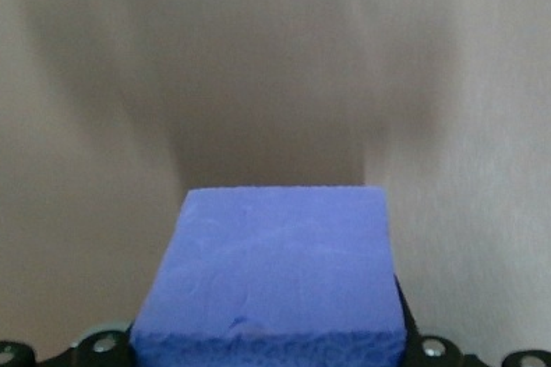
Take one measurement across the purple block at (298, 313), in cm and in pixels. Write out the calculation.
Actual span ≈ 5.7 cm
Edges: (140, 313), (402, 313)
Span in pixels = 402 - 140 = 262 px
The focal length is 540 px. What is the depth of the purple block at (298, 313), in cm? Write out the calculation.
Distance from the camera = focal length · actual span / span in pixels = 540 · 5.7 / 262 = 11.7 cm
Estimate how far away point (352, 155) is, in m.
0.19
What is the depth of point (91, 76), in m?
0.19
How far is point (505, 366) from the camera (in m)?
0.11
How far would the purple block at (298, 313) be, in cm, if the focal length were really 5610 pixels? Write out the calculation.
Distance from the camera = focal length · actual span / span in pixels = 5610 · 5.7 / 262 = 122.0 cm
